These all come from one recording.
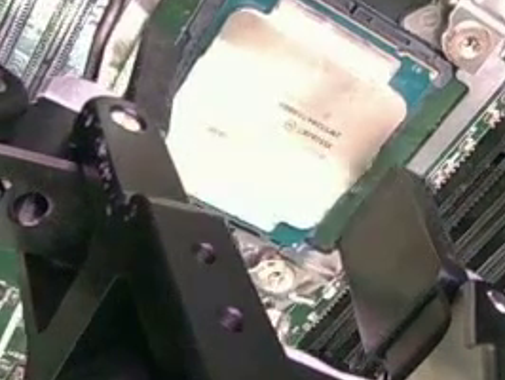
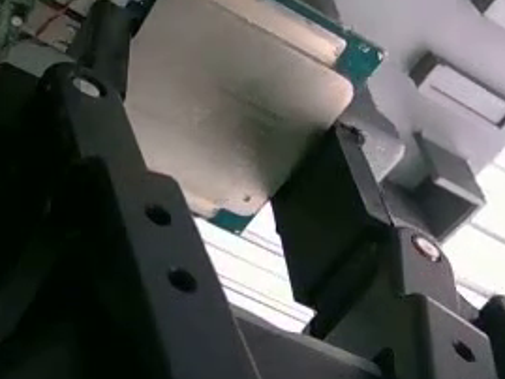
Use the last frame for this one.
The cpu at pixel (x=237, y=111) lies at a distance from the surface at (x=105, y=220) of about 6 cm.
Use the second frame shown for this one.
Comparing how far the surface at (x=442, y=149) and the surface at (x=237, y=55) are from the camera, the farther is the surface at (x=442, y=149).
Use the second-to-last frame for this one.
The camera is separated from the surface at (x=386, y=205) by 15 cm.
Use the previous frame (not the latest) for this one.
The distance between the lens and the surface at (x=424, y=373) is 11 cm.
